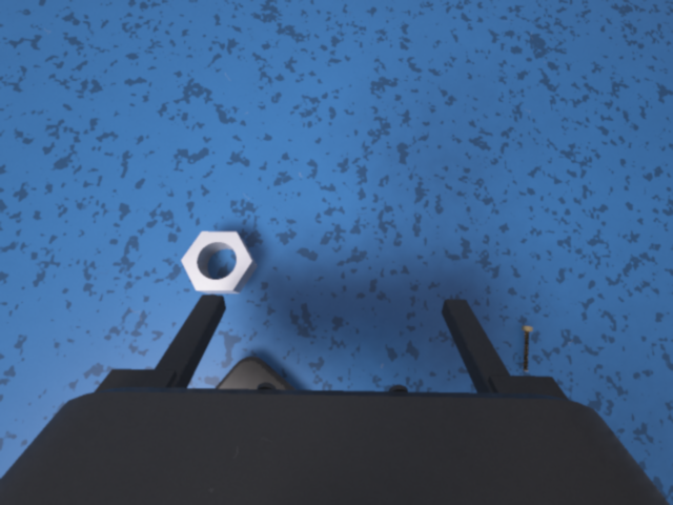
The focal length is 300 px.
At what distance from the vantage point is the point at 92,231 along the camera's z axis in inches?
6.96

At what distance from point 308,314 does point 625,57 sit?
1.041 ft

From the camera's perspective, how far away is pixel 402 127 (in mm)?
209

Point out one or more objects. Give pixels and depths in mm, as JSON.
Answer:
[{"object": "nut", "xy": [203, 256], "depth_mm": 169}, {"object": "bolt", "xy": [526, 345], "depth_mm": 180}]

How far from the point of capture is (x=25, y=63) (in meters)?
0.196

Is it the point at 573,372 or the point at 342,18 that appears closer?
the point at 573,372

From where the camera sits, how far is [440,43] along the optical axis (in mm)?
228

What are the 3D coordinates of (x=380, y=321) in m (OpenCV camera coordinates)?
(0.026, 0.041, 0.180)

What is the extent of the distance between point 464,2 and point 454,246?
0.656 ft

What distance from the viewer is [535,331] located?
0.611ft

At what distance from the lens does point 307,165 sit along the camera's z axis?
0.647ft

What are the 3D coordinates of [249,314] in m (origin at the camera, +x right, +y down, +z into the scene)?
(-0.050, 0.035, 0.174)

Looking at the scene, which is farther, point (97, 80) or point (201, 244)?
point (97, 80)

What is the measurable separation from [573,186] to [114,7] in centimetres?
34.3

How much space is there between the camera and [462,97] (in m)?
0.219

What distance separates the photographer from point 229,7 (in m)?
0.219

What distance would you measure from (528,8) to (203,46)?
254 millimetres
